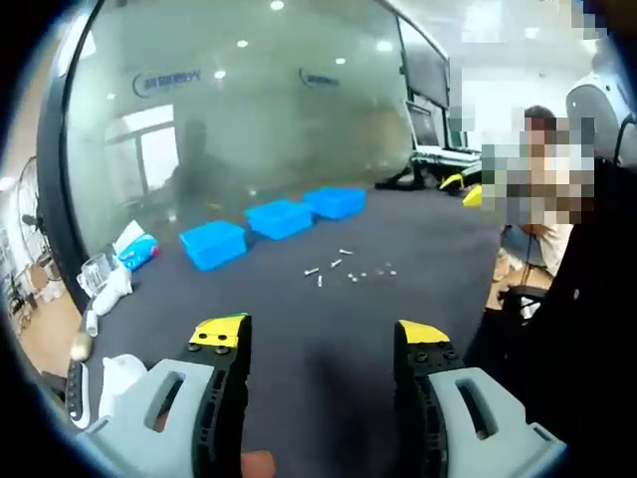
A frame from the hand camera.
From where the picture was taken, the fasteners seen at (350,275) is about 317 mm away.
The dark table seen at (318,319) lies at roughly 237 mm from the camera.
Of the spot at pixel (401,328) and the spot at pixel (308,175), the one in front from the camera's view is the spot at pixel (401,328).
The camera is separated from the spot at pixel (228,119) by 574 mm.
